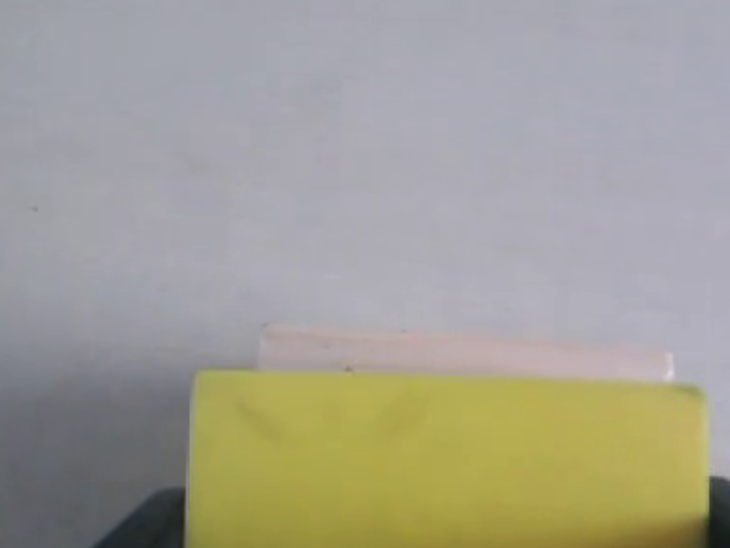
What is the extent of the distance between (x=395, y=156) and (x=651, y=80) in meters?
0.077

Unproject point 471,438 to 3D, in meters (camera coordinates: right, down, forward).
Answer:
(0.011, 0.018, 0.098)

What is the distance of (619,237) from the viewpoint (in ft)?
0.851

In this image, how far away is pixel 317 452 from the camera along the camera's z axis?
0.099m

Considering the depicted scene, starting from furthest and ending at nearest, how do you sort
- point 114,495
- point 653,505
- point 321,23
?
point 321,23 → point 114,495 → point 653,505

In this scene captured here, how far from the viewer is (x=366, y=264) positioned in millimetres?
266

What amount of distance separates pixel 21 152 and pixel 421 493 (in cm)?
22.3

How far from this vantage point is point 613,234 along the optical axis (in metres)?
0.260

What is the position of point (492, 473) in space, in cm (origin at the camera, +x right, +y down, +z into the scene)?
(1.3, 2.1, 9.7)

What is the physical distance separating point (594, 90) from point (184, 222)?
125mm

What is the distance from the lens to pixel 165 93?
0.930ft

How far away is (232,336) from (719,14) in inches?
6.64

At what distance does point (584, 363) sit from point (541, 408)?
0.275 ft

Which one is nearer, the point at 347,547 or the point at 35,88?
the point at 347,547

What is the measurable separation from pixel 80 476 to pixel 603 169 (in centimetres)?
17.0

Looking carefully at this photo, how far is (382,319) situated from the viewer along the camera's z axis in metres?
0.263

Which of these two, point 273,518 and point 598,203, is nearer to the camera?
point 273,518

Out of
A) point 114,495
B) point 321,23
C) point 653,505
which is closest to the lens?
point 653,505

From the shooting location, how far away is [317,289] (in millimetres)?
267

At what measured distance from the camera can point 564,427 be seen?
9.8 cm

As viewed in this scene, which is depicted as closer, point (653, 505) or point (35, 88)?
point (653, 505)

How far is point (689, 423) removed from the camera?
0.098 meters

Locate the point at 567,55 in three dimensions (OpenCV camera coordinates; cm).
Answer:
(5.9, -6.4, 27.2)
